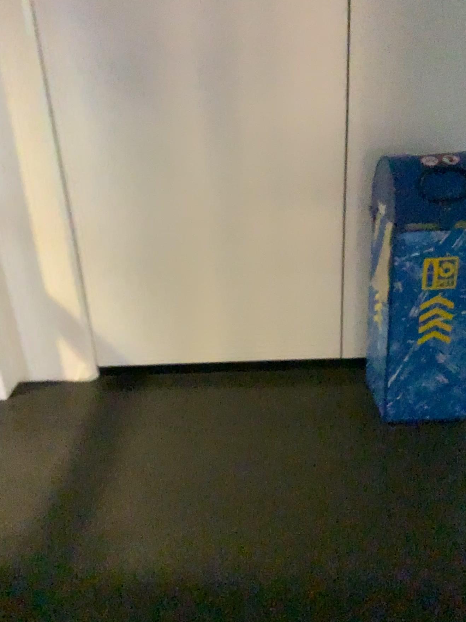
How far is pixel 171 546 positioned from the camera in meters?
1.90

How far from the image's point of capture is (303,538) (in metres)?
1.90

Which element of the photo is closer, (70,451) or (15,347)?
(70,451)

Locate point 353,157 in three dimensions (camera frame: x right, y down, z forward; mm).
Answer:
(519, -659, 2441)

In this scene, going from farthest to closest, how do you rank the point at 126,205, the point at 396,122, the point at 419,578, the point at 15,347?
the point at 15,347
the point at 126,205
the point at 396,122
the point at 419,578

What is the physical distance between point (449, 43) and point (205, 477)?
1.96 m

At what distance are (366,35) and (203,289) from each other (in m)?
1.29

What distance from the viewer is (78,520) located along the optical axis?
2030 millimetres

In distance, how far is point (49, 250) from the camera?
2.65m

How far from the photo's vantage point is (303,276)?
2.68m

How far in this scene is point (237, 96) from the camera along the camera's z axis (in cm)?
236

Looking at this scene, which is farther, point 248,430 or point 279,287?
point 279,287

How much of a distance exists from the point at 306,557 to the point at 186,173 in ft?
5.29

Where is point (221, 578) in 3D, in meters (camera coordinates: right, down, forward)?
(-0.04, 0.83, 1.77)

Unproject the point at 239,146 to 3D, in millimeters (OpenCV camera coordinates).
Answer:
(30, -705, 2442)

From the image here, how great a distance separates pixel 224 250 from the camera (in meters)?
2.64

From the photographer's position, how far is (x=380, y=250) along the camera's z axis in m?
2.23

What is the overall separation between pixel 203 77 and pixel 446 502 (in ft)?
6.18

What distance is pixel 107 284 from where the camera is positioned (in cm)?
273

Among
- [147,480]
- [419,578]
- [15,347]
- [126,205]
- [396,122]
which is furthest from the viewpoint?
[15,347]

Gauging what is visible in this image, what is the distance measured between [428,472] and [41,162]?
205cm

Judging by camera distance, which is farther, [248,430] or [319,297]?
[319,297]

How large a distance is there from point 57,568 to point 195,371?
49.3 inches
